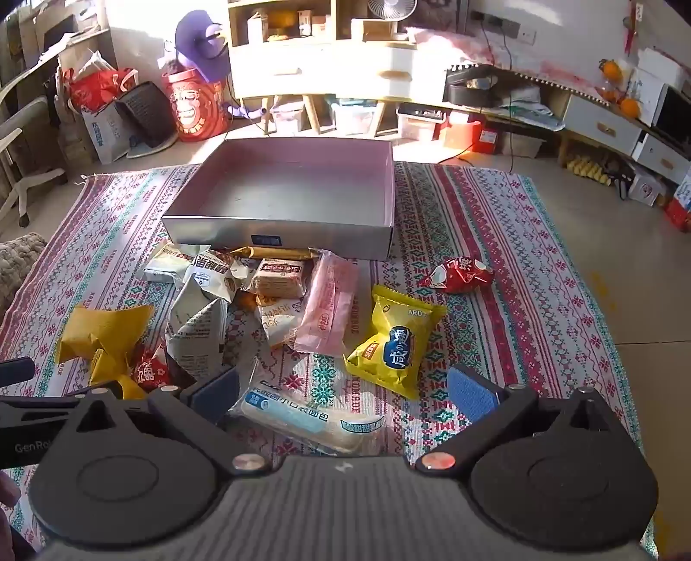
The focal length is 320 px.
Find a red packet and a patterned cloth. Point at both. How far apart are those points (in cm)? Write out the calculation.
Red packet: pixel (457, 275), depth ≈ 27.8 cm
Patterned cloth: pixel (536, 328), depth ≈ 26.8 cm
Offset in the image plane ≈ 9.7 cm
Depth offset = 27.8 - 26.8 = 1.0 cm
Straight-line distance = √(offset in the image plane² + depth offset²) = √(9.7² + 1.0²) = 9.8 cm
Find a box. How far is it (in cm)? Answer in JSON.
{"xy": [274, 191], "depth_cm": 39.0}
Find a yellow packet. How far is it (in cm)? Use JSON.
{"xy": [389, 357], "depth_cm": 22.4}
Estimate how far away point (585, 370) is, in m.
0.237
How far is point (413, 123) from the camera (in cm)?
109.3
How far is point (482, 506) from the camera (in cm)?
4.0
